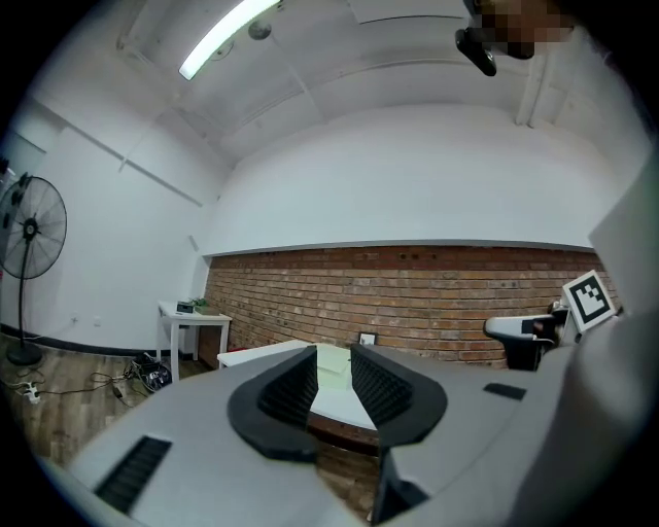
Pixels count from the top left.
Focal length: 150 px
What's the distance to pixel (201,367) from the camera position?
Answer: about 1.34 m
What's the distance to pixel (366,156) from the camera position?
Answer: about 1.09 m
What's the distance to pixel (238,276) from the camera position?
Answer: about 1.51 m
What's the distance to pixel (231,276) from the camera position?
Answer: about 1.56 m
